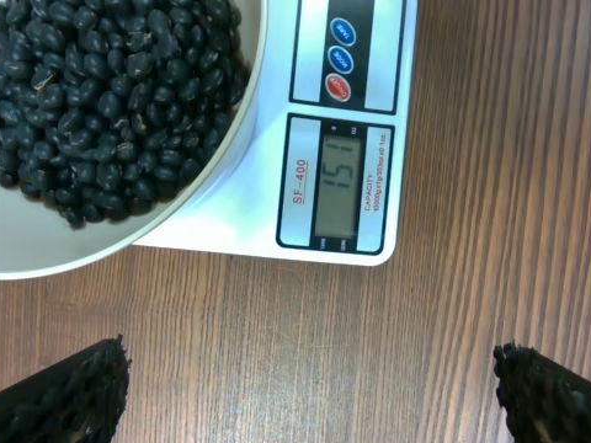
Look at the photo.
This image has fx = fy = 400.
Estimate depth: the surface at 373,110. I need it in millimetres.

~202 millimetres

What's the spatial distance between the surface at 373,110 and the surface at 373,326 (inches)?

~4.6 inches

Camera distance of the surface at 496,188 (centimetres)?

~21.2 centimetres

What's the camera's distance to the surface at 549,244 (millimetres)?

~209 millimetres

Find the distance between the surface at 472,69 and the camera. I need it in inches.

~8.3 inches

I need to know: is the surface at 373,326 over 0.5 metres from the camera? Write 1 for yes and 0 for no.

0

